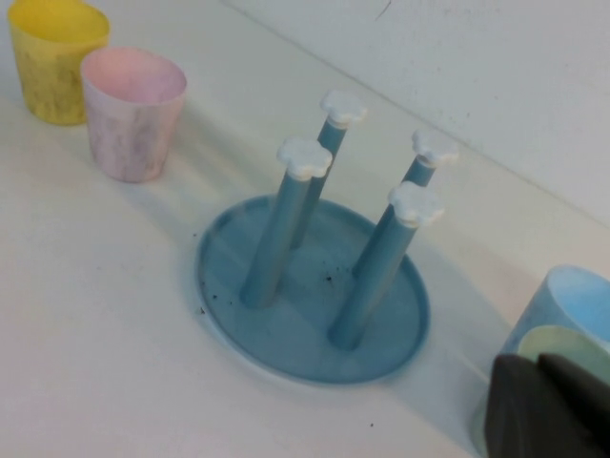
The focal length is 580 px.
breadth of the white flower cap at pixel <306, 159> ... 29 millimetres
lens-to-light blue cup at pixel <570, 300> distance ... 409 millimetres
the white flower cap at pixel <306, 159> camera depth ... 326 millimetres
